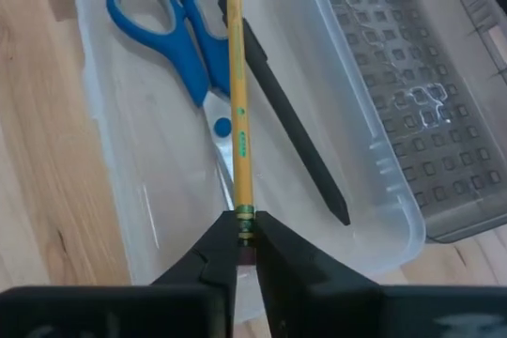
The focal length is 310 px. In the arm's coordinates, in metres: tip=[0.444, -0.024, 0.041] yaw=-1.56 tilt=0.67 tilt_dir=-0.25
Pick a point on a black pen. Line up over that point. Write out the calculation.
Black pen: at (290, 122)
Going straight down, the gripper lands at: (215, 235)
Error right in the image ≈ 0.039 m
Error up in the image ≈ 0.060 m
Image right, in the arm's axes = (cos(yaw), sin(yaw)) = (cos(-1.56), sin(-1.56)) = (0.011, -1.000)
Image up, in the arm's axes = (-sin(yaw), cos(yaw)) = (1.000, 0.011)
Move = error right × image right + error up × image up = 0.039 × (0.011, -1.000) + 0.060 × (1.000, 0.011) = (0.060, -0.038) m
New position = tip + move = (0.444, -0.024) + (0.060, -0.038) = (0.504, -0.062) m
Distance to move = √(0.060² + (-0.038)²) = 0.071 m
Lined up before the move (within 0.02 m)? 0.071 ≥ 0.02, so no
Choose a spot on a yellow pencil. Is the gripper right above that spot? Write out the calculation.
Yellow pencil: at (238, 112)
Going straight down, the gripper lands at: (215, 235)
Error right in the image ≈ -0.002 m
Error up in the image ≈ 0.044 m
Image right, in the arm's axes = (cos(yaw), sin(yaw)) = (cos(-1.56), sin(-1.56)) = (0.011, -1.000)
Image up, in the arm's axes = (-sin(yaw), cos(yaw)) = (1.000, 0.011)
Move = error right × image right + error up × image up = -0.002 × (0.011, -1.000) + 0.044 × (1.000, 0.011) = (0.044, 0.002) m
New position = tip + move = (0.444, -0.024) + (0.044, 0.002) = (0.488, -0.022) m
Distance to move = √(0.044² + 0.002²) = 0.044 m
Lined up (within 0.02 m)? 0.044 ≥ 0.02, so no
